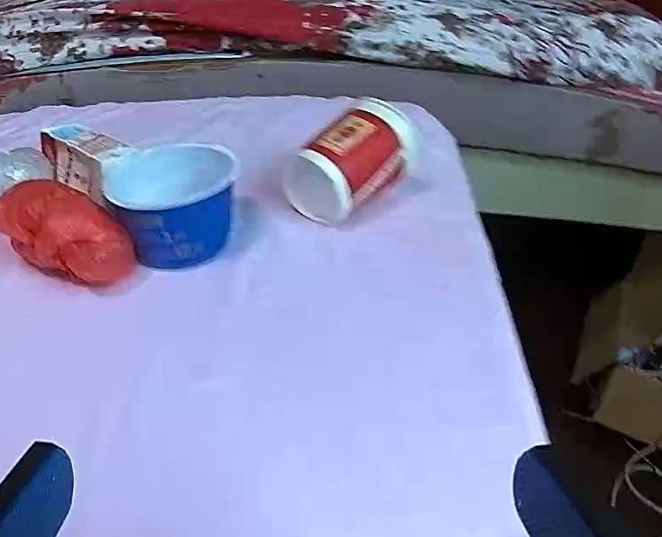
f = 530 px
The depth of the point at (452, 85) is 23.4 inches.
In camera coordinates, the point at (410, 406) has a depth of 9.5 inches.
Checking the point at (260, 517) against the point at (515, 49), the one with less depth is the point at (260, 517).
The distance between the lens and the point at (458, 458) is 8.6 inches.
From where the picture was taken, the point at (636, 345) is about 33.3 inches away.
The segment joining the point at (515, 49) and the point at (653, 243) has a length of 19.5 inches.
